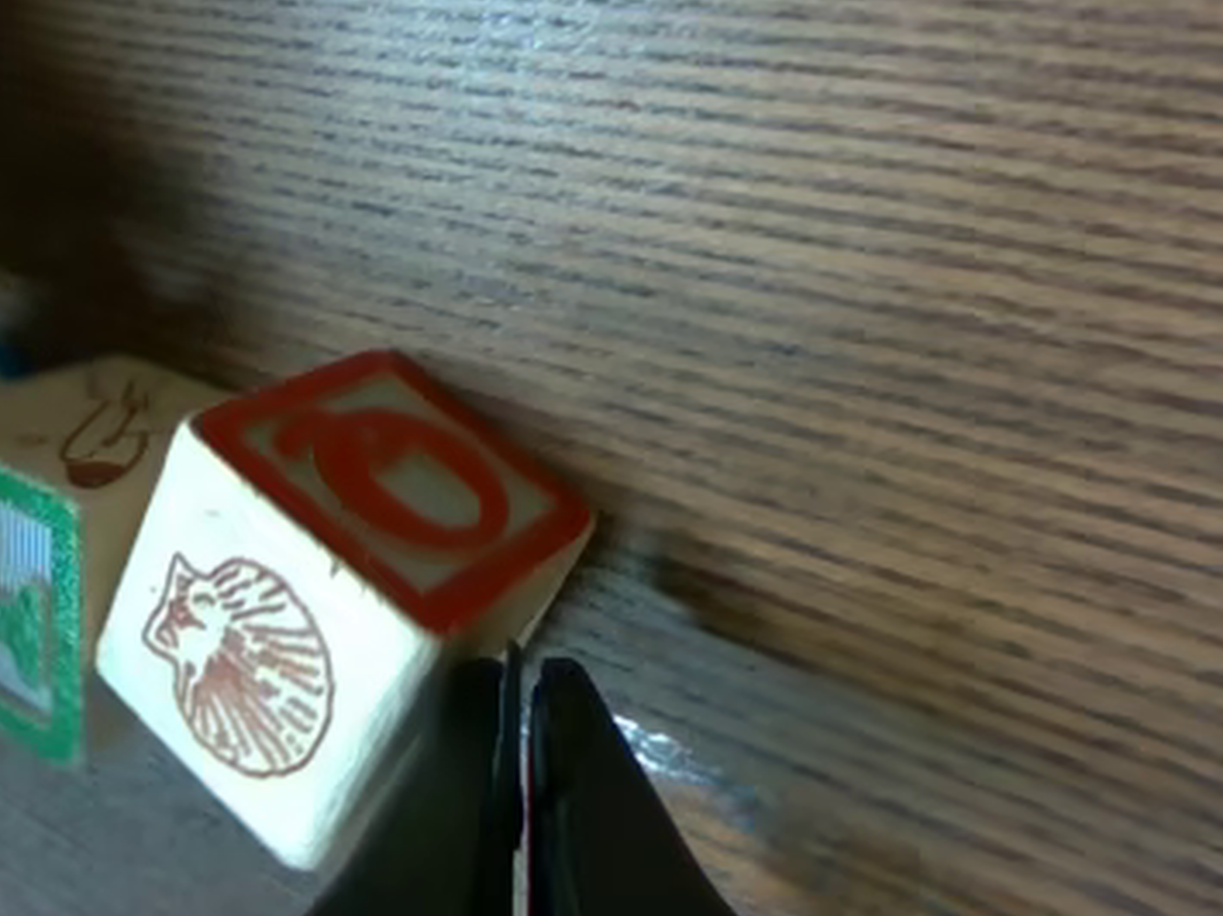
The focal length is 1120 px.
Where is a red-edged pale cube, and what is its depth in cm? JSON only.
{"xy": [363, 542], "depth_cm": 9.2}
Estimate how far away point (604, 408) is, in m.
0.106
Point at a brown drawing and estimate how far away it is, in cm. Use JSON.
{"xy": [232, 631], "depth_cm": 9.3}
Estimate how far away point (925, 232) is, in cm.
8.9
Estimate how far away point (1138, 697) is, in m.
0.087
